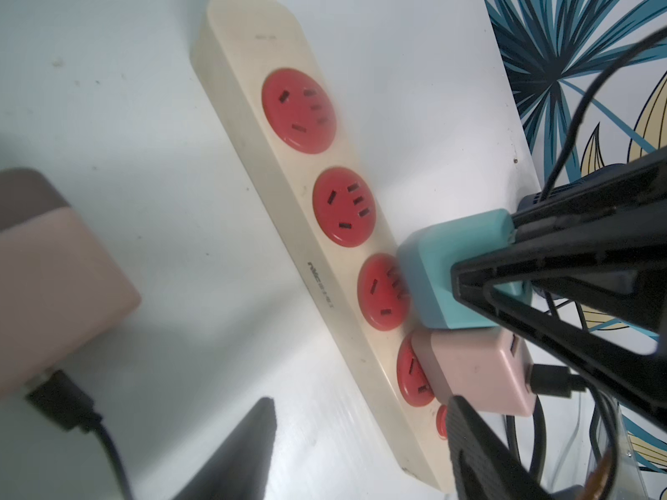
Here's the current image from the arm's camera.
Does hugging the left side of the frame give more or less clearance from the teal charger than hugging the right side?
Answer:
more
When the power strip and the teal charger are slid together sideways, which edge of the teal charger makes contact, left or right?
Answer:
left
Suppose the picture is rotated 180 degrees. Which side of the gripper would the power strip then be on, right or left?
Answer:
right
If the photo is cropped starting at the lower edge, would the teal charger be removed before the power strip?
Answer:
yes
